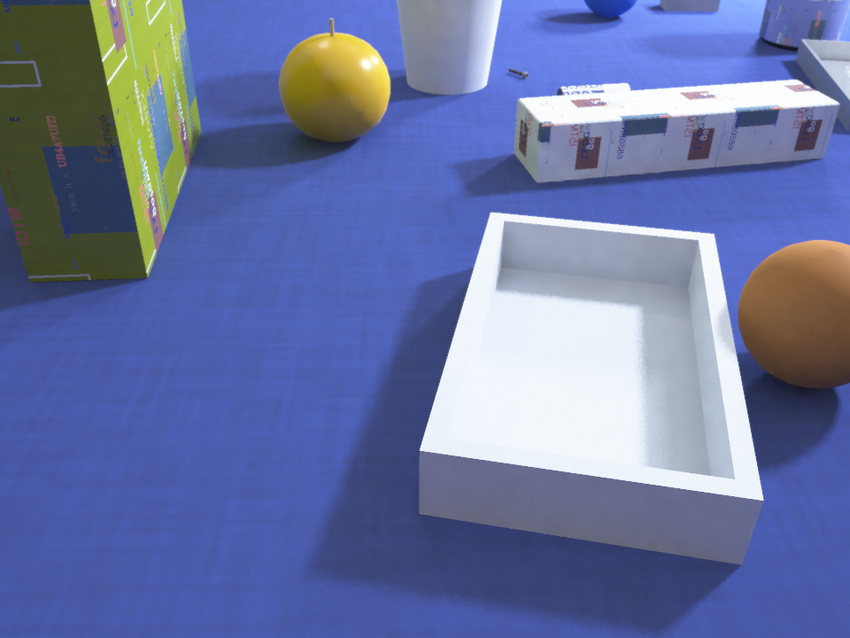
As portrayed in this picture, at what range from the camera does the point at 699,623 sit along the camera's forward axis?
237mm

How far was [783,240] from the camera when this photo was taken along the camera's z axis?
1.401 feet

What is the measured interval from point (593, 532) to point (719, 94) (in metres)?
0.35

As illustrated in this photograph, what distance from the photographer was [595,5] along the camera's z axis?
0.78m

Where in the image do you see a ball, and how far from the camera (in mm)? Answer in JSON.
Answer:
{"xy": [800, 314], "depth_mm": 295}

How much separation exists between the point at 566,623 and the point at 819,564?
0.275 feet

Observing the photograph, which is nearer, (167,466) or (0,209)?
(167,466)

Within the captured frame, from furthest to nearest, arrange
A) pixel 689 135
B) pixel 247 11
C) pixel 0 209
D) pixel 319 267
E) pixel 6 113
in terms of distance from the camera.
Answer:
pixel 247 11, pixel 689 135, pixel 0 209, pixel 319 267, pixel 6 113

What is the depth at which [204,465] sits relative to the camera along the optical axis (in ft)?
0.94

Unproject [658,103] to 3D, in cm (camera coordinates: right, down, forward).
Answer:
(13.9, -12.8, 49.3)

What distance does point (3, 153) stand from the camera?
0.35 metres

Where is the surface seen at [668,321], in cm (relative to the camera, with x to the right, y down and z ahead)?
(10.6, 0.1, 35.9)

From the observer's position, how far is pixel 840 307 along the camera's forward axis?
0.29 metres

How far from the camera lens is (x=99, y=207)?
368mm

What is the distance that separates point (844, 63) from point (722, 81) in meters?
0.12

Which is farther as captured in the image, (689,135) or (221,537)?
(689,135)

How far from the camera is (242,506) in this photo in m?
0.27

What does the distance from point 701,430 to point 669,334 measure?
61 mm
